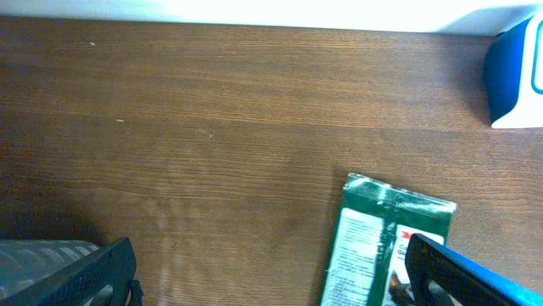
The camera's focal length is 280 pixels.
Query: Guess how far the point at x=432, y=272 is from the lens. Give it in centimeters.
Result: It's roughly 7.9 cm from the lens.
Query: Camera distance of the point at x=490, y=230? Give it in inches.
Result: It's roughly 13.8 in from the lens.
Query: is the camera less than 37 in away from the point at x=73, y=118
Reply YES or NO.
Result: YES
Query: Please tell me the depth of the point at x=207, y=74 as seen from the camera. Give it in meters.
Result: Roughly 0.392 m.
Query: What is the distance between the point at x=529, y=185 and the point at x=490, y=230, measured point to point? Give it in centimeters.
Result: Best guess: 8.4 cm.
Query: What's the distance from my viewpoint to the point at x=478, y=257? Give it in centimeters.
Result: That's 34.4 cm.
